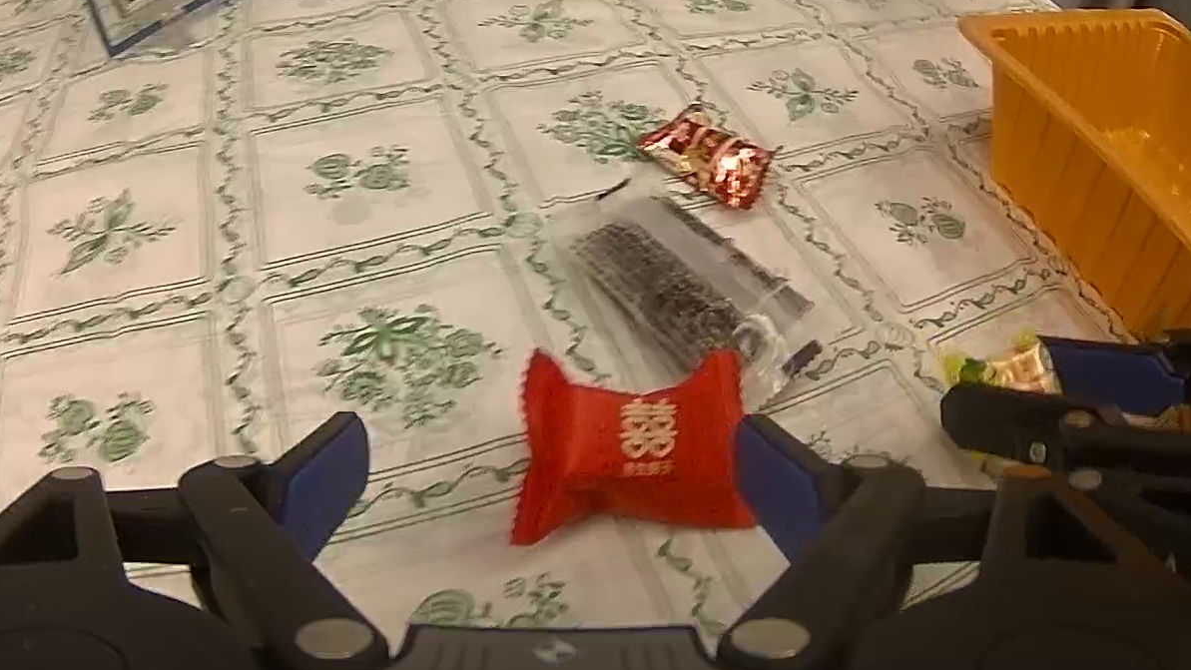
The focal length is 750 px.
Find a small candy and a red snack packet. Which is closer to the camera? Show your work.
Small candy: at (697, 151), depth ≈ 27.5 cm
Red snack packet: at (652, 457), depth ≈ 16.9 cm
Depths: 16.9 < 27.5
Answer: red snack packet
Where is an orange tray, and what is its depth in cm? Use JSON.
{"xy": [1151, 223], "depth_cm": 19.4}
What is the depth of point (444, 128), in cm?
29.2
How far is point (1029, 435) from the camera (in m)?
0.149
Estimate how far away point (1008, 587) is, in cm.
6.0
